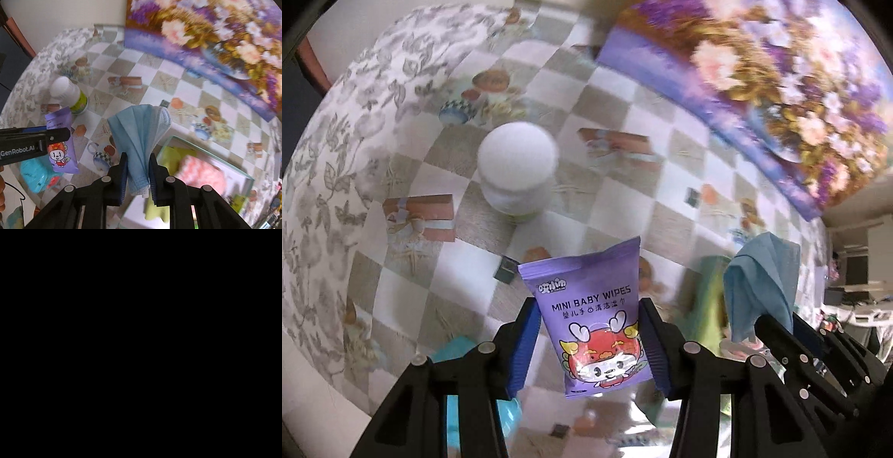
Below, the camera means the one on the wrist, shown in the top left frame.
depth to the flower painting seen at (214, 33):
8.5 inches
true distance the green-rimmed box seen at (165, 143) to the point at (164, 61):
9.7 inches
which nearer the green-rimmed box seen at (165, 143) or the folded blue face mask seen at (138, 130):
The folded blue face mask
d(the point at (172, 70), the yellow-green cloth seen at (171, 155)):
9.1 inches
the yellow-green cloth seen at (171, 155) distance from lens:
9.4 inches
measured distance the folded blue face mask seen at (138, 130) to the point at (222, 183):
8.5 inches
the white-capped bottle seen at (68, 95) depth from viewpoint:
8.1 inches
